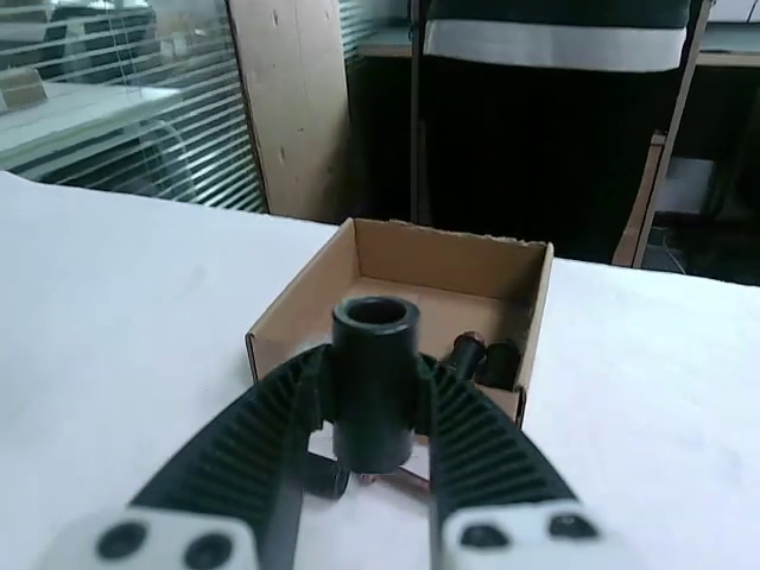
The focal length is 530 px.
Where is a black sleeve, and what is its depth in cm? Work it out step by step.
Position in the image: (377, 358)
Endpoints: (375, 296), (375, 474)
Size in pixels = 474 − 296 = 178 px
Real size ≈ 4.7 cm
Distance from the camera = focal length × real size ÷ size in pixels = 530 × 4.7 ÷ 178 = 14.0 cm
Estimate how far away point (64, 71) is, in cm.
80.0
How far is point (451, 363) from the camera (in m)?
0.323
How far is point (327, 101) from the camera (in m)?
1.338
